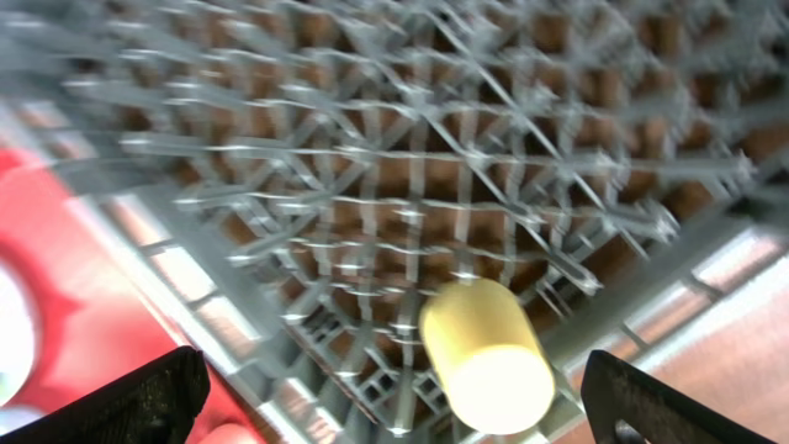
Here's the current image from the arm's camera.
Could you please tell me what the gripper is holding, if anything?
The gripper doesn't appear to be holding anything, as its two dark fingertips are apart.
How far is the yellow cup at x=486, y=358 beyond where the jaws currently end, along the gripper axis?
0.100 m
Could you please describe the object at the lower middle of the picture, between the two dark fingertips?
It is a yellow, rounded, cup-like object with a paler end.
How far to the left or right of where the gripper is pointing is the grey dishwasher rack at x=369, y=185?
left: 0.019 m
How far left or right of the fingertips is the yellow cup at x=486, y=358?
right: 0.053 m
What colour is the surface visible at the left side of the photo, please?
The surface at the left side is red.
